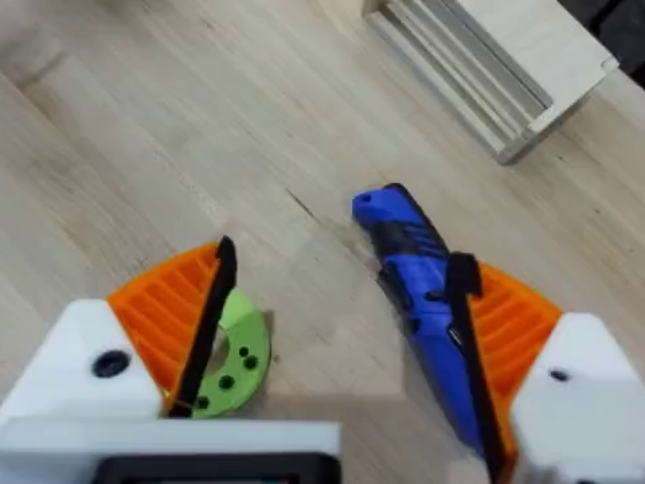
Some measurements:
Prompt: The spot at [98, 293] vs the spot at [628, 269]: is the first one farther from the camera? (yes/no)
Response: no

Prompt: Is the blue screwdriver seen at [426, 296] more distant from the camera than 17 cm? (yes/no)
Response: yes

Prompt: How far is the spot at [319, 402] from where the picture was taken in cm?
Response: 33.7 cm

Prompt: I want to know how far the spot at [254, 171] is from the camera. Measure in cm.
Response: 37.7 cm

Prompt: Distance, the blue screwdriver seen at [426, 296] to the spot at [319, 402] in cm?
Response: 10.3 cm

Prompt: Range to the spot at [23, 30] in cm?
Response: 38.5 cm

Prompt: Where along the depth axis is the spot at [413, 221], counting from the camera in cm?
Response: 34.6 cm

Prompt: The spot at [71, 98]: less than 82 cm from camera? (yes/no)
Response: yes

